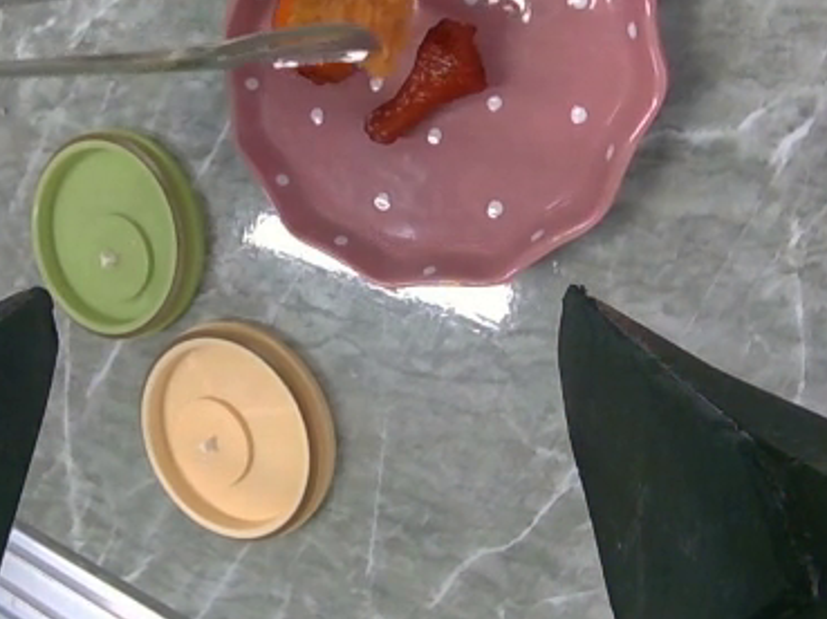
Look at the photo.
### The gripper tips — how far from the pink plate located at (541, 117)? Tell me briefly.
About 23.0 cm straight-line.

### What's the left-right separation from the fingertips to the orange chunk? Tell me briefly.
Looks like 1.0 cm right.

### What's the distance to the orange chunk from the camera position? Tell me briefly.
About 32.2 cm from the camera.

